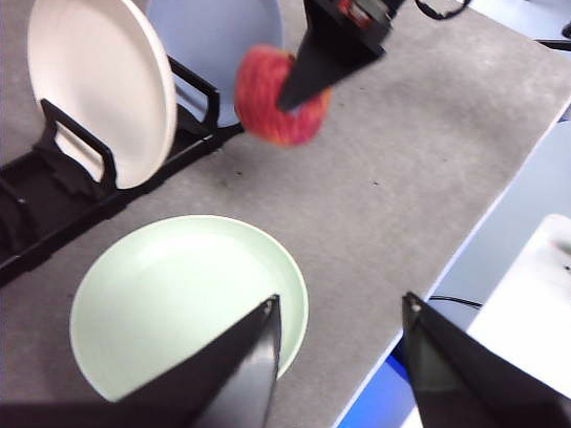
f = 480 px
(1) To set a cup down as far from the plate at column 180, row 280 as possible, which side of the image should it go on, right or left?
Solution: right
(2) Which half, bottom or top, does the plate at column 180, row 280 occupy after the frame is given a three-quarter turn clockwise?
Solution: bottom
